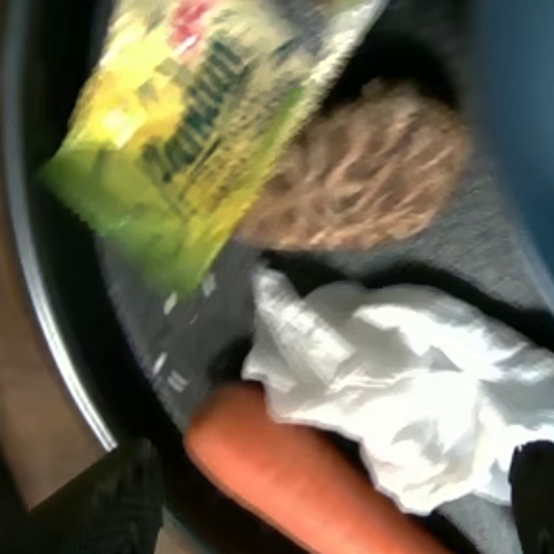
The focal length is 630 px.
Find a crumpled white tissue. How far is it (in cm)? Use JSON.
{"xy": [424, 385], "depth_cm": 17.7}
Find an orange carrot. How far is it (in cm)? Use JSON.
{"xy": [337, 501], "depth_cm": 19.4}
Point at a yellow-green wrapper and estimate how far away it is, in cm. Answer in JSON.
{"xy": [212, 97], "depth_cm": 14.8}
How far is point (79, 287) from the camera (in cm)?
18.8
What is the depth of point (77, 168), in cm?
16.5
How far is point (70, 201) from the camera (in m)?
0.165
